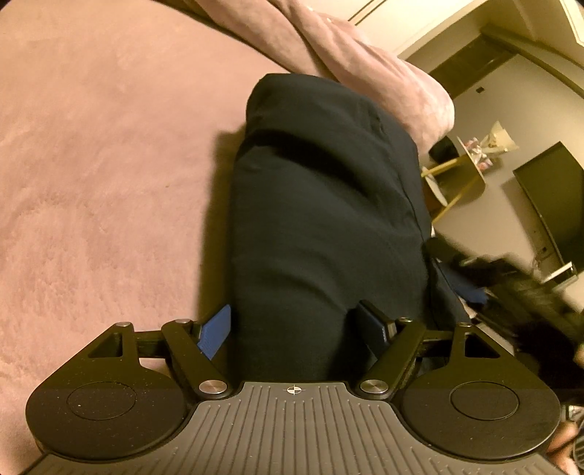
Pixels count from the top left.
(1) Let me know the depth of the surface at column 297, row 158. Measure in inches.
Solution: I'd estimate 7.7 inches.
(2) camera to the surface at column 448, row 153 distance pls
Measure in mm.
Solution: It's 1944 millimetres away.
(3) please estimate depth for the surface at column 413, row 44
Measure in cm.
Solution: Around 152.1 centimetres.
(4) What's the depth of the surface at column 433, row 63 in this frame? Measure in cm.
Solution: 280.6 centimetres, roughly.
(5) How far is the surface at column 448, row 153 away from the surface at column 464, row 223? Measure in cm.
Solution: Just about 60.0 centimetres.
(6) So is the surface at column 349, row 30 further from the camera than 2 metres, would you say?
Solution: nope
